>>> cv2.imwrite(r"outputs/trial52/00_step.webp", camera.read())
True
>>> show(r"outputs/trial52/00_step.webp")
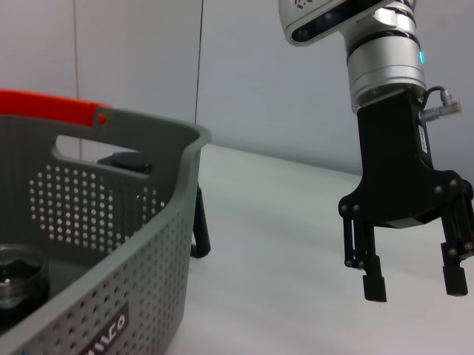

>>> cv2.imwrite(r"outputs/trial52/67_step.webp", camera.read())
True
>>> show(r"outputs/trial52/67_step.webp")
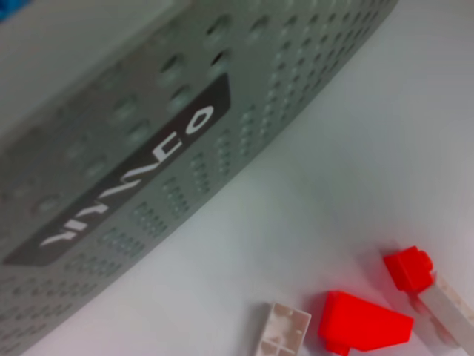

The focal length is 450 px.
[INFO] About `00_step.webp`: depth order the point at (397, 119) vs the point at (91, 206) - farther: point at (91, 206)
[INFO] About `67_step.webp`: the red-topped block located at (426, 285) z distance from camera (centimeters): 17.9
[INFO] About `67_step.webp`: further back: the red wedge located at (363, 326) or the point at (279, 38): red wedge located at (363, 326)
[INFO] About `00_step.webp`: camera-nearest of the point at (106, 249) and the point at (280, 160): point at (106, 249)
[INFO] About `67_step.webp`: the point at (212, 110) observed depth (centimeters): 10.3
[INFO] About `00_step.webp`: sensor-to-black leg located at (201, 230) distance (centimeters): 49.9
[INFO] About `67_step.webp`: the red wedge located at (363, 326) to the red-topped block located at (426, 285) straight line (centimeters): 3.0
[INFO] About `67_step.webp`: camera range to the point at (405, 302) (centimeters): 19.1
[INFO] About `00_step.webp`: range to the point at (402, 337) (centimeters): 45.1
